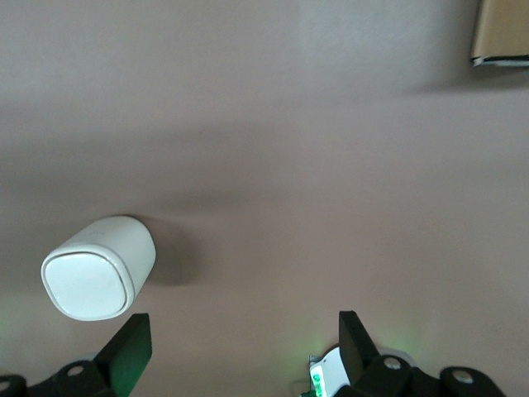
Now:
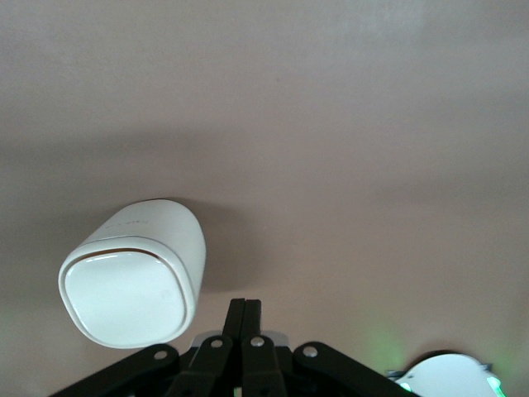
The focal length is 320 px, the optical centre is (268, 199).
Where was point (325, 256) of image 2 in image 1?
[248, 262]
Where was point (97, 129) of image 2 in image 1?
[76, 166]
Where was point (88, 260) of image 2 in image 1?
[60, 258]
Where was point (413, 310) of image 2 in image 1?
[324, 308]
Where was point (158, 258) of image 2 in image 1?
[105, 259]
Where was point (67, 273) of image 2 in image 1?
[46, 267]
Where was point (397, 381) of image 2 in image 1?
[315, 365]
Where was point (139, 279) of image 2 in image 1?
[92, 272]
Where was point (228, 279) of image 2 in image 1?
[175, 277]
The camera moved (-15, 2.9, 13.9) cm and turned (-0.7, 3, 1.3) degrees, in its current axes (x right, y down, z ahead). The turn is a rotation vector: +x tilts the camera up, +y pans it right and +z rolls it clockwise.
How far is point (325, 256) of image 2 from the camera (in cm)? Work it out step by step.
In image 1: (248, 262)
Lens distortion: small
Corrected for the turn = (248, 262) rotated by (0.7, -3, -1.3) degrees = (233, 259)
Shift in x = 233 - 325 = -92 px
Pixels from centre = 233 - 268 = -35 px
Depth = (focal length * move right - pixels from centre * move ahead) / shift = (320 * (-15) - (-35) * 13.9) / (-92) = (-4800 - (-486.5)) / (-92) = -4313.5 / (-92) = 46.9 cm
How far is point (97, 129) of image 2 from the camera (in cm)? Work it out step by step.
In image 1: (76, 166)
Lens distortion: small
Corrected for the turn = (76, 166) rotated by (0.7, -3, -1.3) degrees = (51, 166)
Shift in x = 51 - 97 = -46 px
Pixels from centre = 51 - 268 = -217 px
Depth = (focal length * move right - pixels from centre * move ahead) / shift = (320 * (-15) - (-217) * 13.9) / (-46) = (-4800 - (-3016.3)) / (-46) = -1783.7 / (-46) = 38.8 cm
